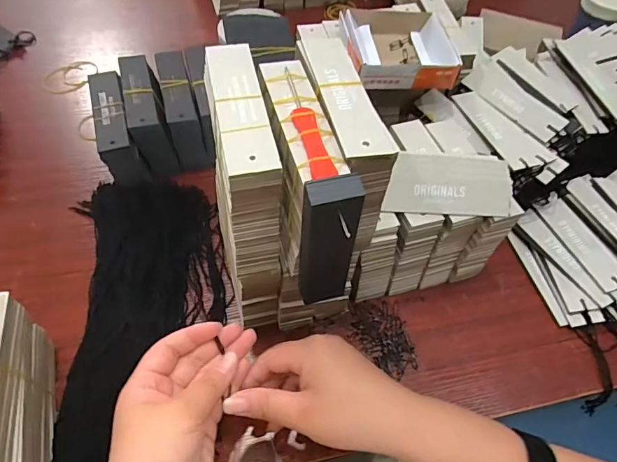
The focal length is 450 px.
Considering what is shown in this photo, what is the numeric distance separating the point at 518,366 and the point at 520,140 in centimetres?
23.3

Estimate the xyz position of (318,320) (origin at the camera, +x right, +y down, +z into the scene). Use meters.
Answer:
(0.010, 0.088, 0.443)

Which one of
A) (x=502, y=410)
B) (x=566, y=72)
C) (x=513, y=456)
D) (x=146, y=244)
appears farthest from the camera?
(x=566, y=72)

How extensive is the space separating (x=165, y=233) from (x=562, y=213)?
16.88 inches

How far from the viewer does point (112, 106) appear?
1.595 feet

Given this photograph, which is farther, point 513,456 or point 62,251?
point 62,251

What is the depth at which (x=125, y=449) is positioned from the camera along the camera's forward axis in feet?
0.917

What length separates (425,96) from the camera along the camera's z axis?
0.538m

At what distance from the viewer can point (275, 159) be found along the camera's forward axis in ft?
0.893

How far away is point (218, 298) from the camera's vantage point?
44.9 cm

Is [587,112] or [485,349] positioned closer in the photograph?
[485,349]

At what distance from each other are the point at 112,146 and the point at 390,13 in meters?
0.376

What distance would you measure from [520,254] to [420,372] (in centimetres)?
18.5

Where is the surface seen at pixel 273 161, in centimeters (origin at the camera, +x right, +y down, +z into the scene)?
(-2.1, -4.2, 27.2)

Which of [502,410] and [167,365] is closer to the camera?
[167,365]

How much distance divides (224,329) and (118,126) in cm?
26.7

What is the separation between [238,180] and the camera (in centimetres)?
26.9

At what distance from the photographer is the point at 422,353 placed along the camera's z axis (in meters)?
0.430

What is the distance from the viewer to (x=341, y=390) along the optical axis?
29.7 centimetres

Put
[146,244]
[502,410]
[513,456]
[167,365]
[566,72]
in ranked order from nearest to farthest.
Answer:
[513,456] < [167,365] < [502,410] < [146,244] < [566,72]

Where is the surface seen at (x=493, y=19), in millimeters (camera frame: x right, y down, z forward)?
(297, -341, 725)

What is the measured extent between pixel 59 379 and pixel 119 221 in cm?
15.7

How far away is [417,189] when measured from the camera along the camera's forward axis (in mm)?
386
